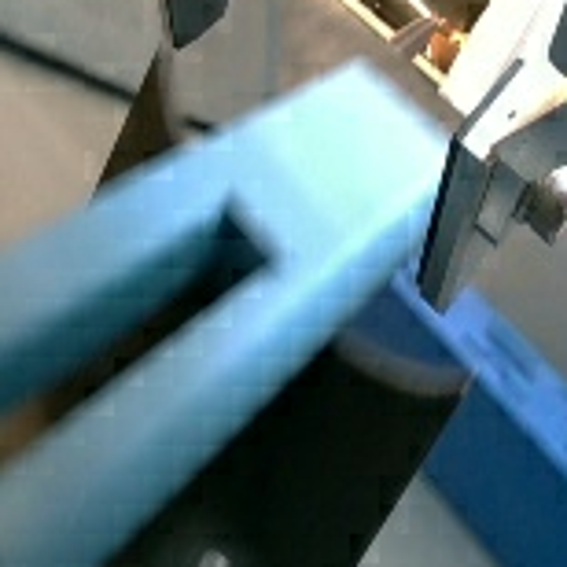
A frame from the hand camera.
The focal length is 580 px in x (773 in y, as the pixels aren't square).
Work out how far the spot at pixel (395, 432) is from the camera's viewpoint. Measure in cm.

14.5 cm

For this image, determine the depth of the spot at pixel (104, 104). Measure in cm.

37.5 cm

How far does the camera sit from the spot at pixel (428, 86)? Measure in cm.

58.2 cm

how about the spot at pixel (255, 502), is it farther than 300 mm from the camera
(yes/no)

no

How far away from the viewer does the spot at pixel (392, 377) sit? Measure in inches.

5.7 in

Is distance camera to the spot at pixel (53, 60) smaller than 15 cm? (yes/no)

no

